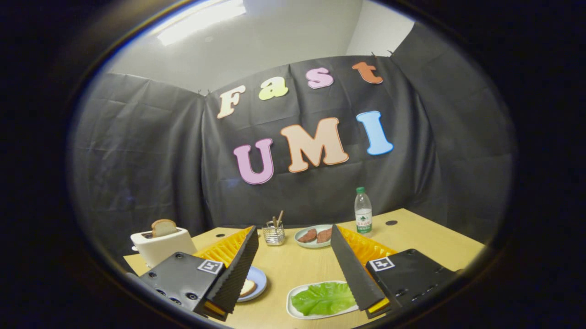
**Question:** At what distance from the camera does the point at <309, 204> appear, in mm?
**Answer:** ~866 millimetres

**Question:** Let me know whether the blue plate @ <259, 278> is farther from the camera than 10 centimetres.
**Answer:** Yes

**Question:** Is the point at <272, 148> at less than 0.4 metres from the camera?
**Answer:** No

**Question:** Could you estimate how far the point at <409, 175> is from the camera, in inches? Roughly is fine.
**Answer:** ~27 inches

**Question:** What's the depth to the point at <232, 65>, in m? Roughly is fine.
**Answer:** ~1.02 metres

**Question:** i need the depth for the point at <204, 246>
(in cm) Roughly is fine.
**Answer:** ~55 centimetres

